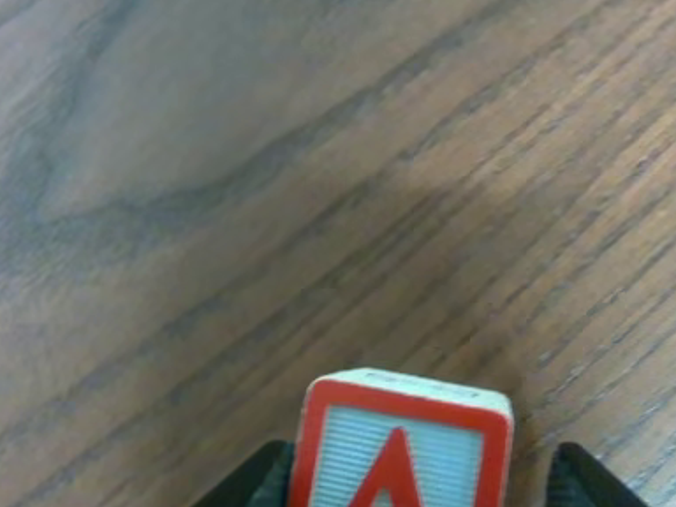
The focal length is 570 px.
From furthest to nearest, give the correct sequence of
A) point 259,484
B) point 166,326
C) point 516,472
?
1. point 166,326
2. point 516,472
3. point 259,484

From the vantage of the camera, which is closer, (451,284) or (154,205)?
(451,284)

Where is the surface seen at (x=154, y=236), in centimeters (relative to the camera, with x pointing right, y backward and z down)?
(-3.9, -13.1, -0.3)

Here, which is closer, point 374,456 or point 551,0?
point 374,456

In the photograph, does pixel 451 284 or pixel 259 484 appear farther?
pixel 451 284

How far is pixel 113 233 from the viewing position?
0.437ft

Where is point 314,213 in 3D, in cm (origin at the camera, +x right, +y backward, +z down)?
(-0.5, -12.2, -0.8)

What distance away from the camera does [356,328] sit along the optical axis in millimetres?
115

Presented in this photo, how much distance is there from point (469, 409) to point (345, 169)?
0.060 metres

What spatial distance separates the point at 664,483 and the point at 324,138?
0.095 m

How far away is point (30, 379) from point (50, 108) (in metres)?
0.062

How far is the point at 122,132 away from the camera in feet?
0.449

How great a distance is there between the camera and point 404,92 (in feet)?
0.397

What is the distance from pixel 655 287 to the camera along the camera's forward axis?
101mm

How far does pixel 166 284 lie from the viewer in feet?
0.419

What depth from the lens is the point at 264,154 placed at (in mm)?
127

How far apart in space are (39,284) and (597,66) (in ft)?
0.423

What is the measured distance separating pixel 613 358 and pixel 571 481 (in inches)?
1.34

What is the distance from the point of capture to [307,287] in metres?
0.119

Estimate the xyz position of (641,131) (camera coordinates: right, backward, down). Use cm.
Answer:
(6.0, -10.7, -2.4)

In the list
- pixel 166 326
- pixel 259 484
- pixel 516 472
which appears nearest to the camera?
pixel 259 484

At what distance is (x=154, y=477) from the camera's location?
121 millimetres
